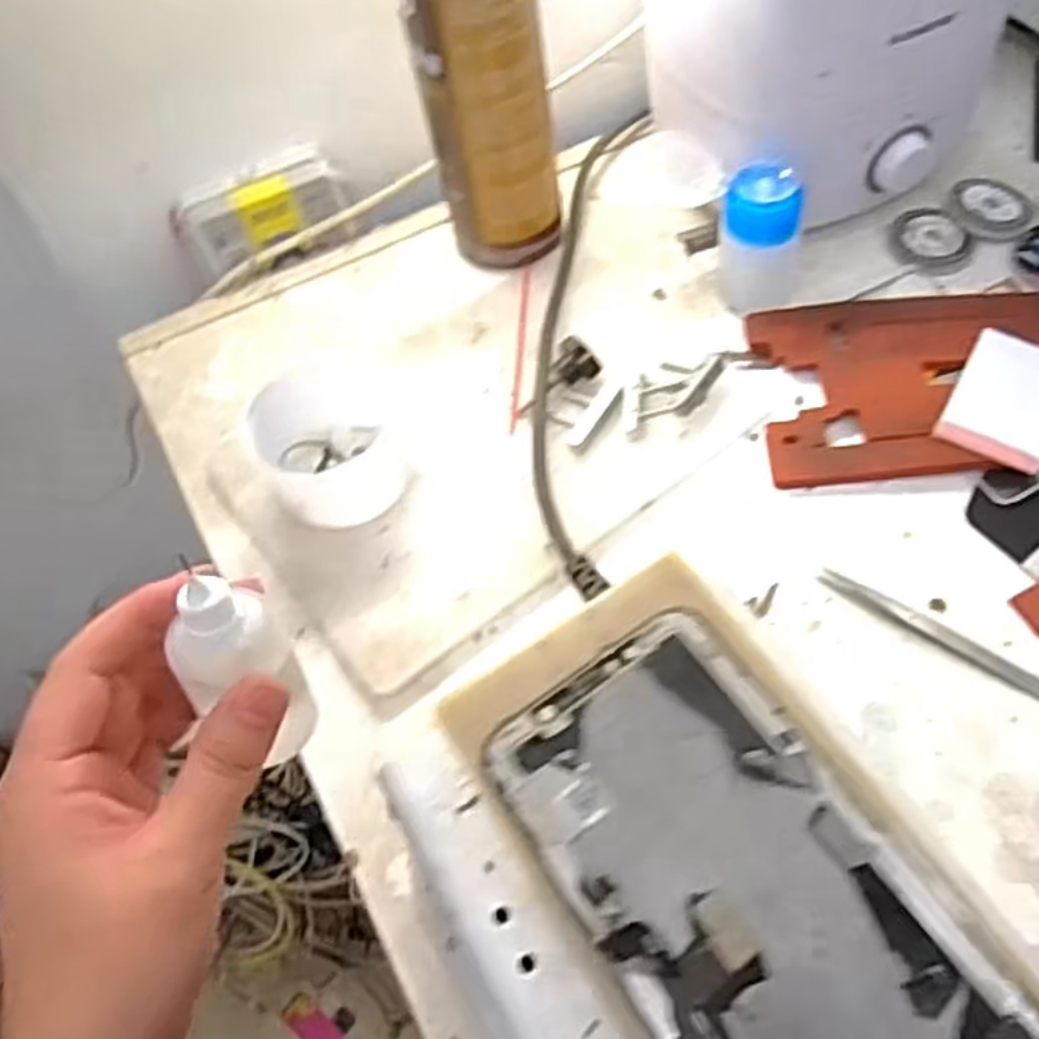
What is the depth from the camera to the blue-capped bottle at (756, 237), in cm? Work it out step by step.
Opposite edges: (764, 160), (746, 315)
Actual size parallel to the image plane ≈ 8.1 cm
Size in the image = √((764 − 746)² + (315 − 160)²) = 156 px
Focal length ≈ 960 px
Depth = focal length × actual size / size in the image = 960 × 8.1 / 156 = 49.8 cm
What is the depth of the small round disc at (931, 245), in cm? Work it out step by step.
Opposite edges: (888, 240), (974, 240)
Actual size parallel to the image plane ≈ 5.0 cm
Size in the image = 974 − 888 = 86 px
Depth = focal length × actual size / size in the image = 960 × 5.0 / 86 = 55.8 cm
